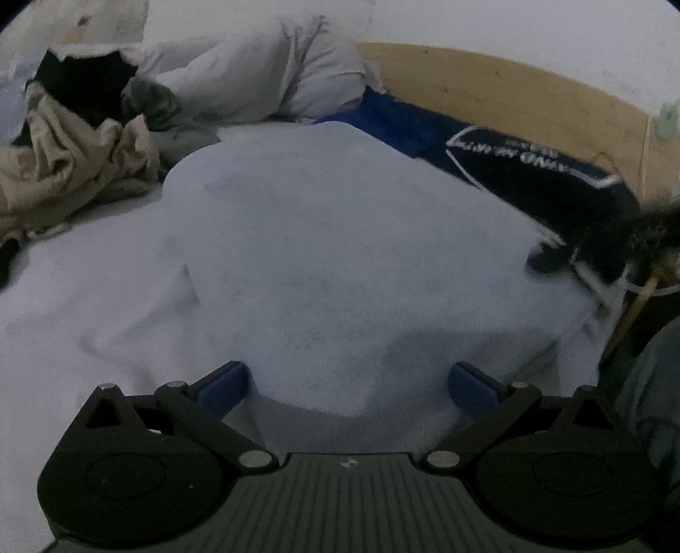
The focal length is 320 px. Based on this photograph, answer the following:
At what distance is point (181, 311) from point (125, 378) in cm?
6.4

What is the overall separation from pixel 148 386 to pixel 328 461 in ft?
0.465

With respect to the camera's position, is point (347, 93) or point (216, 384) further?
point (347, 93)

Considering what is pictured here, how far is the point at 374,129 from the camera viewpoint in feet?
2.837

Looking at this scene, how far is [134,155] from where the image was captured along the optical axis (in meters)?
0.283

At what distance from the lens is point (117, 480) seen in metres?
0.041

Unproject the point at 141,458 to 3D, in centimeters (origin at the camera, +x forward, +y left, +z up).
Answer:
(5.0, 4.5, -3.6)

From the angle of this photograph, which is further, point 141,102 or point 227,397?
point 141,102

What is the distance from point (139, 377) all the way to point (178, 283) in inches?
3.32

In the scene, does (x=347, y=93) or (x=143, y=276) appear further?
(x=347, y=93)

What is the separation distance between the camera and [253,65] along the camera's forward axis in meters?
0.647

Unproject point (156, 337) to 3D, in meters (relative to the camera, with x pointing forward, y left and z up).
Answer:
(0.174, 0.125, -0.031)

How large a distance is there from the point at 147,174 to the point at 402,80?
3.991 feet

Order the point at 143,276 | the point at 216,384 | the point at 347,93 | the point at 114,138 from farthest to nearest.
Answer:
the point at 347,93
the point at 114,138
the point at 143,276
the point at 216,384

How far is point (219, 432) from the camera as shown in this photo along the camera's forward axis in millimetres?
69

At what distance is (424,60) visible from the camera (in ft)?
3.334

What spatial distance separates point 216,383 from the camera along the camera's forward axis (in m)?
0.110

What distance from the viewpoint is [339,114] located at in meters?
0.881

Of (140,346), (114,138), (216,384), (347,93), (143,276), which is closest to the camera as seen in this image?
(216,384)

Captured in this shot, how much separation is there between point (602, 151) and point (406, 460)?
3.302 ft

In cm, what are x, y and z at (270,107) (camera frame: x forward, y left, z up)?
(79.1, 23.6, 53.0)

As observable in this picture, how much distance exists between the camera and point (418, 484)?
0.052 metres

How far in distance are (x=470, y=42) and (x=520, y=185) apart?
80.0 cm
